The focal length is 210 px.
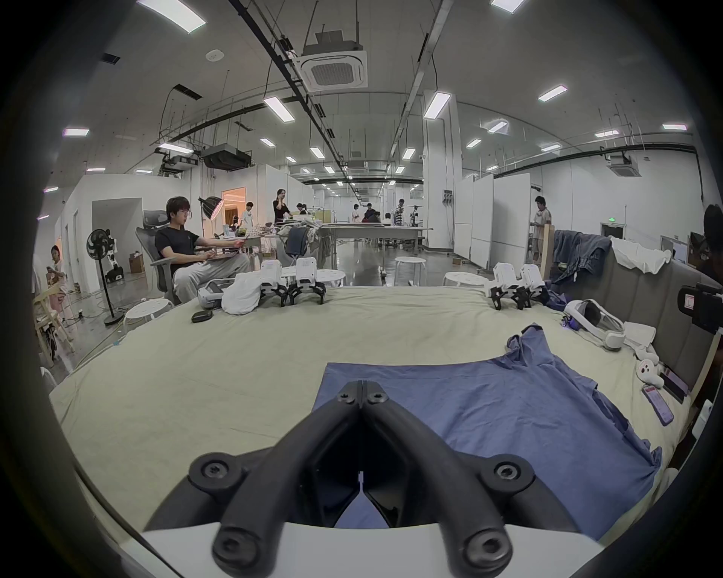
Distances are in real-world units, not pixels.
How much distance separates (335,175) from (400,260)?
651.7cm

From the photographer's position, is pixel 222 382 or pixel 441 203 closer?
pixel 222 382

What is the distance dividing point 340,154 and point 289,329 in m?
8.227

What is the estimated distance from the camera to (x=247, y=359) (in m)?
0.466

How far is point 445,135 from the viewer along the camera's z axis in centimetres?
483.3

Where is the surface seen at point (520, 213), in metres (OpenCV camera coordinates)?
(2.559, -1.226, 2.687)

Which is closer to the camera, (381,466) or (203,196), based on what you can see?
(381,466)

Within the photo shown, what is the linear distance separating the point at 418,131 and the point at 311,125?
3.469 m

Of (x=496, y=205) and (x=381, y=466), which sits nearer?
(x=381, y=466)

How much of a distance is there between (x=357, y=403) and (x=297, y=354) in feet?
1.505

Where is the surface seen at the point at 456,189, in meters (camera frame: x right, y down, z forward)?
(2.520, -2.650, 4.925)

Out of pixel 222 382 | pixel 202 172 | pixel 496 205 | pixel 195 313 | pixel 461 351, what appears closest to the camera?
pixel 222 382

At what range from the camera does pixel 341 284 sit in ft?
4.592

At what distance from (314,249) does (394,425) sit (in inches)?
101.86

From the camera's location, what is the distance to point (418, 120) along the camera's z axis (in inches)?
202.39

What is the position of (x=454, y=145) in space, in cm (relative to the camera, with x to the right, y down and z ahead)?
(268.1, -417.6, 489.1)

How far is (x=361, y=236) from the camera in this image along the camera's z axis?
2305 millimetres

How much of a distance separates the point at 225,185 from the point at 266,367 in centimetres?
797.4

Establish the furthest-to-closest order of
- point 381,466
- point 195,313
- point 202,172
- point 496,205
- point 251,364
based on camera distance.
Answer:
1. point 202,172
2. point 496,205
3. point 195,313
4. point 251,364
5. point 381,466

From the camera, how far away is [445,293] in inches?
37.15

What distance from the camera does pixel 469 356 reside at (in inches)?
18.73

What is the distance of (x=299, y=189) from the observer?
274.82 inches

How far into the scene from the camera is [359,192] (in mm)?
6914
